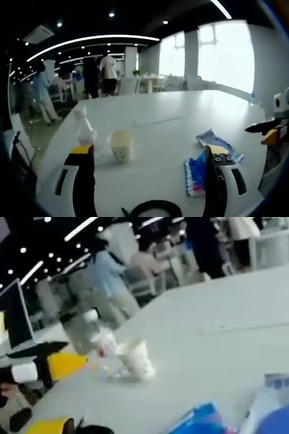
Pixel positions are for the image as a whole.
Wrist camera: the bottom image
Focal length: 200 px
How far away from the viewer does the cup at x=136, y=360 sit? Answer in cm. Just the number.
42.6
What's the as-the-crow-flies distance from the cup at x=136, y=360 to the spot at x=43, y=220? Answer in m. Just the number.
4.398
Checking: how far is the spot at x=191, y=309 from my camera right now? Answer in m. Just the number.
0.749
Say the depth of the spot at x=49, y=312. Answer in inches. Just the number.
206.4
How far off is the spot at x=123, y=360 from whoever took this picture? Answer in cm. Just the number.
43.1
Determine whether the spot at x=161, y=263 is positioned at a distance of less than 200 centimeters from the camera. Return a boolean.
False
